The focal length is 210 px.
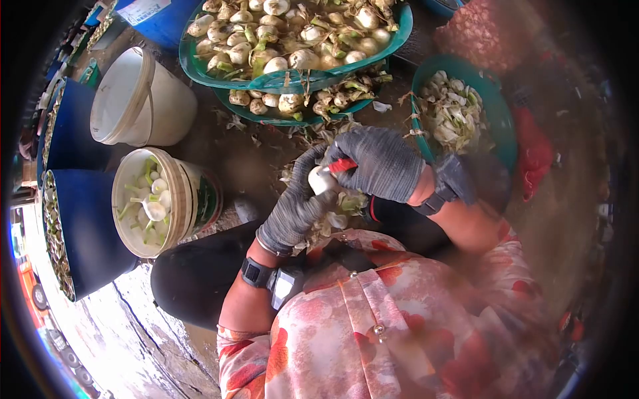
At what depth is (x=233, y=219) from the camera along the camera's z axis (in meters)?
0.682

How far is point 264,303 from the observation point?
0.864 feet

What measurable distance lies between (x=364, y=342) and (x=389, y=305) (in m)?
0.048

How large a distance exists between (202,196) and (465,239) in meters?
0.616

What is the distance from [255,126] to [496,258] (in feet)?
2.461

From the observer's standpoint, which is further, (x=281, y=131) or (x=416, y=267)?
(x=281, y=131)

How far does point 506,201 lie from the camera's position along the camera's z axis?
27.5 cm

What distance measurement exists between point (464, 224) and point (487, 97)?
30.08 inches

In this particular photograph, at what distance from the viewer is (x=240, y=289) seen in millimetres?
262

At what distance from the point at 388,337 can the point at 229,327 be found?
0.234 meters

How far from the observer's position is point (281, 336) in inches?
7.85

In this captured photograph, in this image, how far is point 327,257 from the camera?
346 mm

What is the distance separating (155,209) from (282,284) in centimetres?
38.9

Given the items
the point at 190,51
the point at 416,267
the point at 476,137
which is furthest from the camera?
the point at 476,137

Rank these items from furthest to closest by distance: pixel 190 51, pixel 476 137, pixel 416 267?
pixel 476 137 → pixel 190 51 → pixel 416 267

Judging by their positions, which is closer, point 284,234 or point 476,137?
point 284,234

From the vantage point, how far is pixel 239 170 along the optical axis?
66.9cm

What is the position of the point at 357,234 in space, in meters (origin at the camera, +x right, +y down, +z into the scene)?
(0.067, 0.058, 0.369)

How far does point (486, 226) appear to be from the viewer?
22.1 cm

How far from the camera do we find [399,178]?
0.224 m

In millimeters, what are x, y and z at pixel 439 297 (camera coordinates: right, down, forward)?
(133, 106, 184)

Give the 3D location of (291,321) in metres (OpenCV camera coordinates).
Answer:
(-0.034, 0.137, 0.207)

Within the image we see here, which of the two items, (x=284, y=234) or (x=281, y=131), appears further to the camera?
(x=281, y=131)
